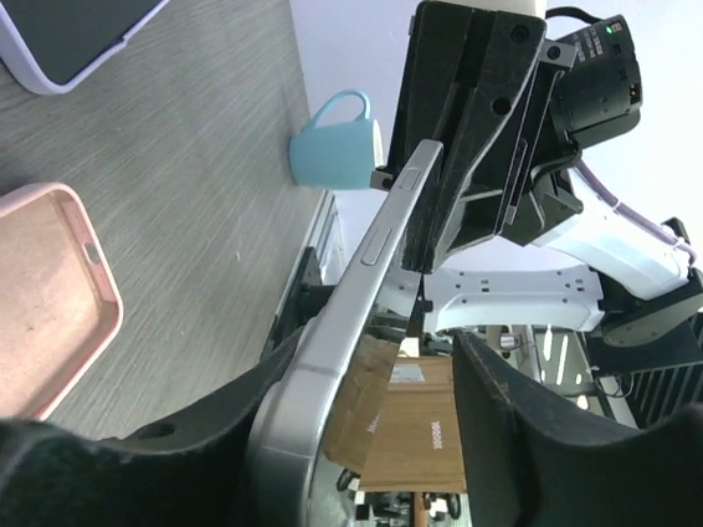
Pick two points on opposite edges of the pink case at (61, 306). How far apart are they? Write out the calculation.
Physical span ~ 8.8 cm
Opposite edges: (61, 184), (61, 399)
Apparent span = 399 - 184 = 215 px
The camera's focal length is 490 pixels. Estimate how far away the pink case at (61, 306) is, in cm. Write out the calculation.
Distance = focal length * physical span / apparent span = 490 * 8.8 / 215 = 20.1 cm
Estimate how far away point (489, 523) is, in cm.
9.6
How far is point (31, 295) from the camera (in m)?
0.192
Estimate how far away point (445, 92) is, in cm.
20.9
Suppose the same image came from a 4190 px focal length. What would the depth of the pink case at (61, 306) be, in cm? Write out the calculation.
Distance = focal length * physical span / apparent span = 4190 * 8.8 / 215 = 171.5 cm
